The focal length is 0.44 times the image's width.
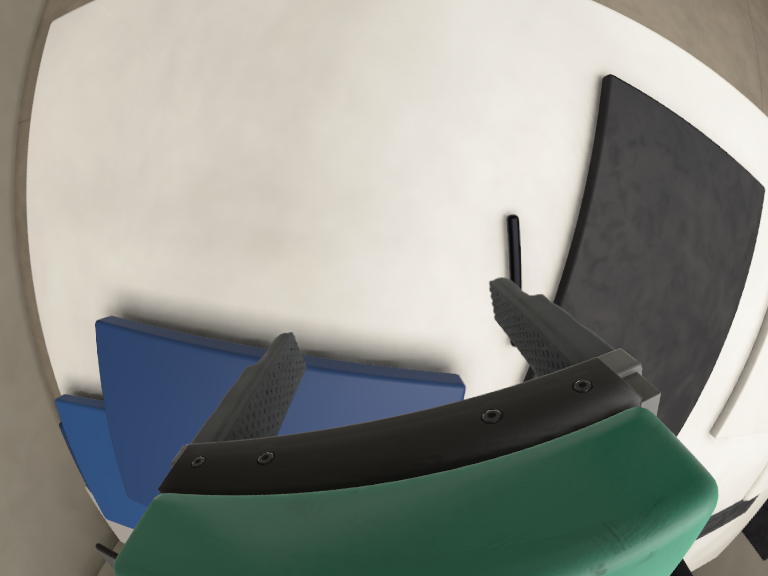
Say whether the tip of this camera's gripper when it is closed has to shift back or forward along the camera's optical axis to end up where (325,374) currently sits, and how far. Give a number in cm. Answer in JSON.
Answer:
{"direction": "forward", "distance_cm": 14.6}

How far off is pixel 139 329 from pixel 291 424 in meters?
0.215

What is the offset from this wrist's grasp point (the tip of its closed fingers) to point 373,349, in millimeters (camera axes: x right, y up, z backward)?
(-17, -48, -196)

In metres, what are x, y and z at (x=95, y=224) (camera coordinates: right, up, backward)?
(-0.391, 0.086, -0.341)

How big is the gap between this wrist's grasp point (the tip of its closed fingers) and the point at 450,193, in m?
0.196

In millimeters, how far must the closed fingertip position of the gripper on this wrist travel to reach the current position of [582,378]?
126

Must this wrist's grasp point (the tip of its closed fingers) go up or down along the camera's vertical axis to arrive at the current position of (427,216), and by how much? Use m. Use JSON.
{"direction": "up", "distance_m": 0.093}

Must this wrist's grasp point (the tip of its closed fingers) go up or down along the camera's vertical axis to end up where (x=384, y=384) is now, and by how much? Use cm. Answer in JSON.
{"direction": "down", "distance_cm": 7.5}

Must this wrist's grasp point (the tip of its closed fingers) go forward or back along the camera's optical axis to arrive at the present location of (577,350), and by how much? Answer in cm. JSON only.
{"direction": "back", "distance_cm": 9.4}

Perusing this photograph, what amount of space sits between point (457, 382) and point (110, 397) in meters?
0.442

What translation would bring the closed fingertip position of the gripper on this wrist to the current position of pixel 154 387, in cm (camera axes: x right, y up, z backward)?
(-28.0, -9.8, -14.8)

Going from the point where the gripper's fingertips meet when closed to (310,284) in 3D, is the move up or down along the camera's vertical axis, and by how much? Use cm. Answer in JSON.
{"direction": "up", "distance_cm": 2.5}

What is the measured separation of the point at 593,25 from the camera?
26.3 centimetres

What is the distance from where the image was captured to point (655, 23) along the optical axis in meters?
0.770

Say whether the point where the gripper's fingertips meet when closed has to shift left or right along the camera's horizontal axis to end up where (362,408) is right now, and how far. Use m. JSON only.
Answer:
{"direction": "left", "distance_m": 0.027}

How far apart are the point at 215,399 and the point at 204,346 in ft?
0.200

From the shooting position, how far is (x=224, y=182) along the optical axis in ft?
1.078

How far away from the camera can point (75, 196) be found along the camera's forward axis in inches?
12.94

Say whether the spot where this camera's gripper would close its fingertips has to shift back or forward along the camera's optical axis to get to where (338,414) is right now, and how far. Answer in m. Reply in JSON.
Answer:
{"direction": "forward", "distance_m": 0.151}

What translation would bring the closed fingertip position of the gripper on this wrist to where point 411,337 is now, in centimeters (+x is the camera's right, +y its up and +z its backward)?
(2.5, -3.4, -19.1)
